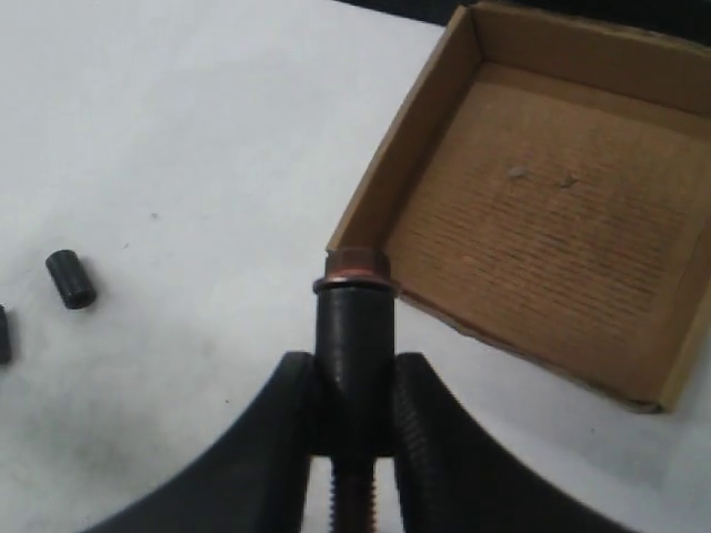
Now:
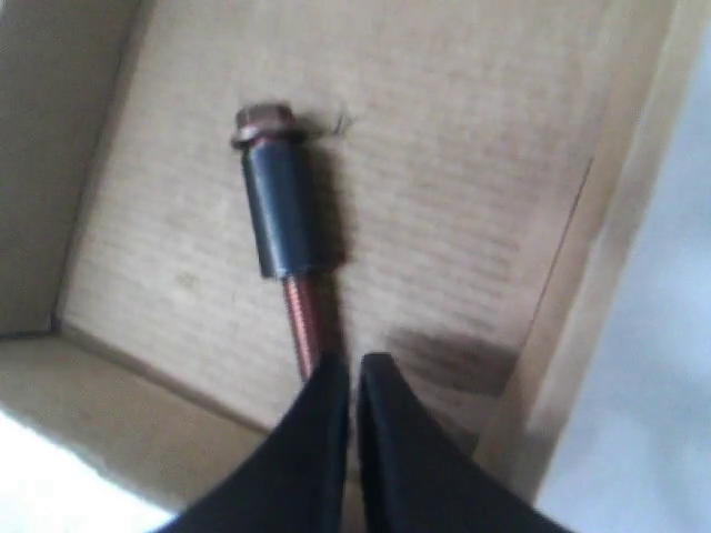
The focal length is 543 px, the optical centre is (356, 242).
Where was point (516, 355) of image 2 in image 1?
[667, 308]
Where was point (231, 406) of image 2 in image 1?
[487, 327]
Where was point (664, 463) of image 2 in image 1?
out of view
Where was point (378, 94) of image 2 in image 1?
[590, 171]
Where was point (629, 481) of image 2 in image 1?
out of view
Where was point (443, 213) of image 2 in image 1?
[627, 233]
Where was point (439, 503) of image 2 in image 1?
on the gripper
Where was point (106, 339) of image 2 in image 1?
[405, 283]
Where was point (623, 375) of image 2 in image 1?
out of view
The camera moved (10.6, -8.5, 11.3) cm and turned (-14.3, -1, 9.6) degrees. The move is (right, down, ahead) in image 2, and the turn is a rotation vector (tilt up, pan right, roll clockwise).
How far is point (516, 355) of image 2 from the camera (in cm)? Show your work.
Match in image 1: (667, 308)
Lens distortion: small
With the camera's turn undone = (667, 308) rotated by (14.3, 1, -9.6) degrees = (679, 117)
Shift in y = 117 − 355 = -238 px
Pixels from centre = 117 − 242 = -125 px
Depth = (focal length × move down − pixels from centre × move ahead) ÷ shift = (543 × (-8.5) − (-125) × 11.3) ÷ (-238) = (-4615.5 − (-1412.5)) ÷ (-238) = -3203 ÷ (-238) = 13.5 cm
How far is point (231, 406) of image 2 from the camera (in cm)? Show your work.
Match in image 1: (487, 327)
Lens distortion: small
With the camera's turn undone = (487, 327) rotated by (14.3, 1, -9.6) degrees = (498, 167)
Shift in x = 498 − 231 = 267 px
Pixels from centre = 498 − 356 = 142 px
Depth = (focal length × move right − pixels from centre × move ahead) ÷ shift = (543 × 10.6 − 142 × 11.3) ÷ 267 = (5755.8 − 1604.6) ÷ 267 = 4151.2 ÷ 267 = 15.5 cm
